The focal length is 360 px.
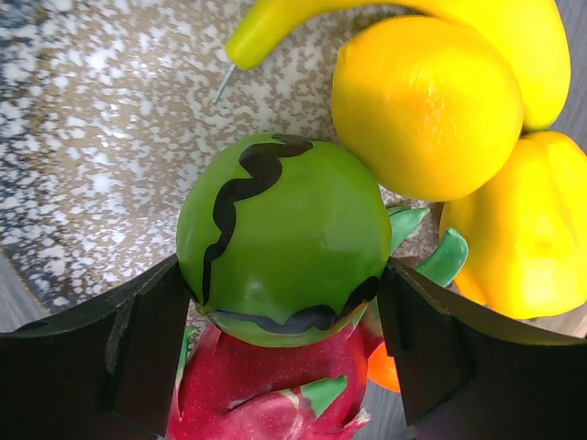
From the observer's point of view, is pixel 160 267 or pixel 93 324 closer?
pixel 93 324

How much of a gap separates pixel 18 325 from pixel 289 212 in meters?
0.183

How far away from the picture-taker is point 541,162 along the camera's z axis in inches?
6.17

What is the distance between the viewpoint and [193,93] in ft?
0.483

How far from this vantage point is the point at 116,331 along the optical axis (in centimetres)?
7.7

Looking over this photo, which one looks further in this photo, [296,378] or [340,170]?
[296,378]

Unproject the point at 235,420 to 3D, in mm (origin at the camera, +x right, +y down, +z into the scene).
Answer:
(-24, 81, 144)

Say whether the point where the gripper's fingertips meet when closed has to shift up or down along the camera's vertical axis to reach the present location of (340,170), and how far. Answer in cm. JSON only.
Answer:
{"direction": "up", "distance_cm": 3.3}

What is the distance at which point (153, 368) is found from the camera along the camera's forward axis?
9.8 cm

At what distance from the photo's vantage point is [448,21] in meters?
0.133

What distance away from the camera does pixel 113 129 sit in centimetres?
14.5

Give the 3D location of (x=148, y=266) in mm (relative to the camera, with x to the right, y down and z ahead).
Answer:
(-75, 24, 184)

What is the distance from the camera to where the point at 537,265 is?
0.517ft

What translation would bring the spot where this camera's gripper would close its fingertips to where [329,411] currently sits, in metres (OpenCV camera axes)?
(0.017, 0.062, 0.000)

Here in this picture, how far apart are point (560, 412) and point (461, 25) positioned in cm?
12.8

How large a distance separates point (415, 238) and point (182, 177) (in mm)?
152

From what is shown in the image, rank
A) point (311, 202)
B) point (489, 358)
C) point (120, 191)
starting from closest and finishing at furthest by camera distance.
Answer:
point (489, 358), point (311, 202), point (120, 191)

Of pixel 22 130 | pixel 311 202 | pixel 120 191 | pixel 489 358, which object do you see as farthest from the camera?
pixel 120 191

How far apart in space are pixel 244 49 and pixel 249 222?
72mm

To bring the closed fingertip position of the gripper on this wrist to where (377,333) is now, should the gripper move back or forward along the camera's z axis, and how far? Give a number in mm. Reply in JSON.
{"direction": "forward", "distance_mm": 37}

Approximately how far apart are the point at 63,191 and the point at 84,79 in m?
0.048

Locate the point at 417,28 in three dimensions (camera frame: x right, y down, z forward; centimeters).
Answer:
(4.2, -6.6, 12.3)

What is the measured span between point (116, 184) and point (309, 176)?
3.79 inches

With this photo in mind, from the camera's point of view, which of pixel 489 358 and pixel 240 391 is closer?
pixel 489 358

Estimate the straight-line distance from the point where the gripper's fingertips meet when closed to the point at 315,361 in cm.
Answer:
4.5

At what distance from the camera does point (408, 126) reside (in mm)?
125

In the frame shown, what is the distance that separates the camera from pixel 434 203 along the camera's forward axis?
0.223 meters
